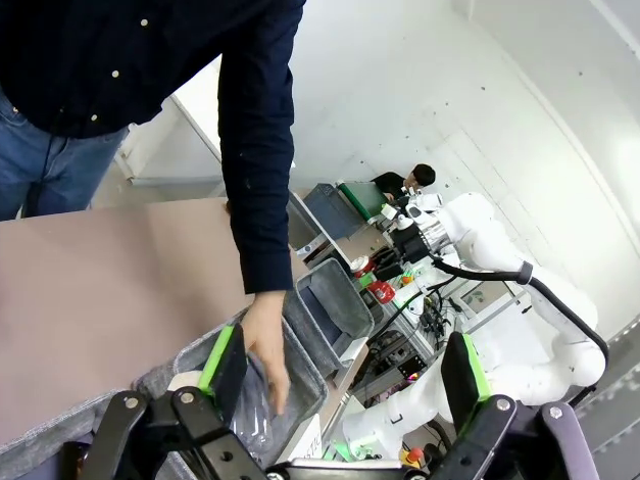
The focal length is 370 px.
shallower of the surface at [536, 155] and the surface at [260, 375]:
surface at [260, 375]
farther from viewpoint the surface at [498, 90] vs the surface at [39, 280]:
surface at [498, 90]
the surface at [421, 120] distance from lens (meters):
3.20
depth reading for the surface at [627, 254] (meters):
2.74
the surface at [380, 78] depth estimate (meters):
3.23
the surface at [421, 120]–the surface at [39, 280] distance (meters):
3.29
